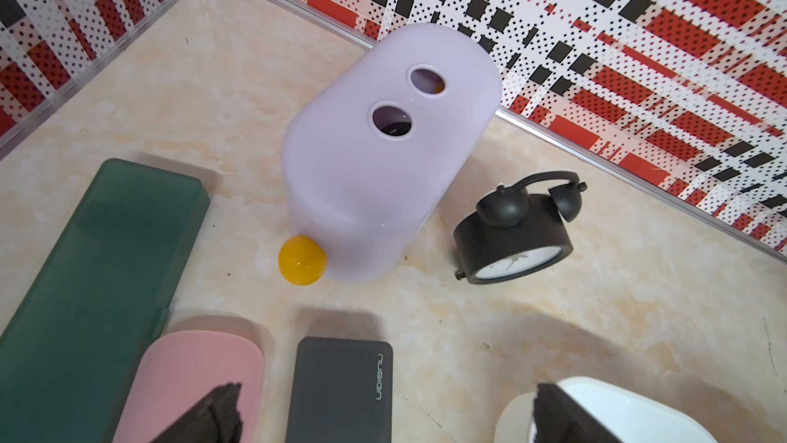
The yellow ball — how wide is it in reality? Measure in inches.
1.1 inches.
